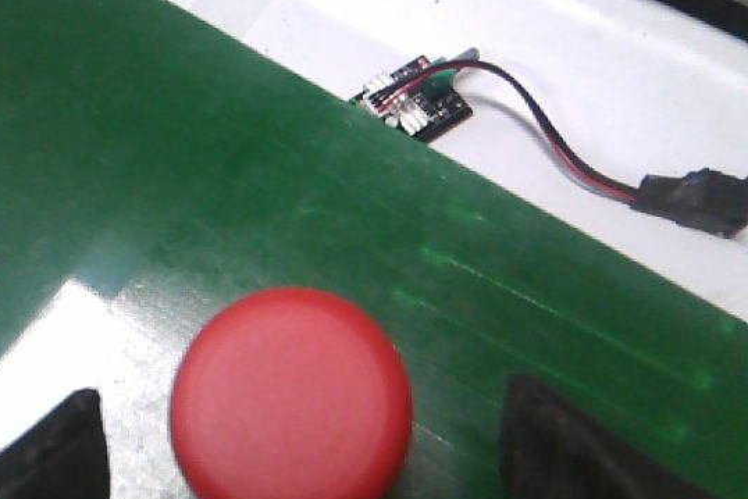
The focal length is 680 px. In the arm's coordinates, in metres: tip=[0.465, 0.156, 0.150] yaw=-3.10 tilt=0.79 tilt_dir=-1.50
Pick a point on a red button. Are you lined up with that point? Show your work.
Red button: at (292, 402)
Going straight down, the gripper lands at: (316, 436)
Offset right in the picture ≈ -0.003 m
Offset up in the picture ≈ 0.003 m
Picture right, in the arm's axes = (cos(yaw), sin(yaw)) = (cos(-3.10), sin(-3.10)) = (-0.999, -0.042)
Picture up, in the arm's axes = (-sin(yaw), cos(yaw)) = (0.042, -0.999)
Move = offset right · picture right + offset up · picture up = -0.003 · (-0.999, -0.042) + 0.003 · (0.042, -0.999) = (0.003, -0.003) m
Target = tip + move = (0.465, 0.156) + (0.003, -0.003) = (0.468, 0.153) m
Length of the move = √(0.003² + (-0.003)²) = 0.004 m
Lined up (within 0.02 m)? 0.004 < 0.02, so yes
